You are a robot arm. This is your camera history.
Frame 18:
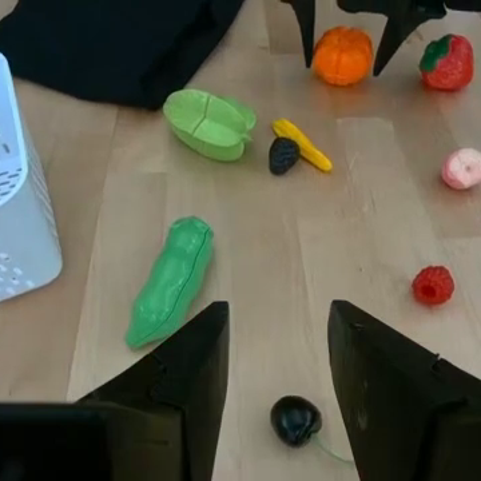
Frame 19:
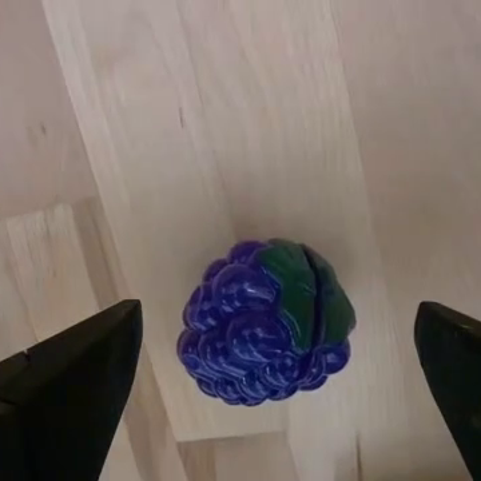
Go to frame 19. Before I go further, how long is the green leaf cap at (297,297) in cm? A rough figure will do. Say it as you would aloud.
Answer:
Three centimetres
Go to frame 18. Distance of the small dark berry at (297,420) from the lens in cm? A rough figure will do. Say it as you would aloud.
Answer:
Twenty-one centimetres
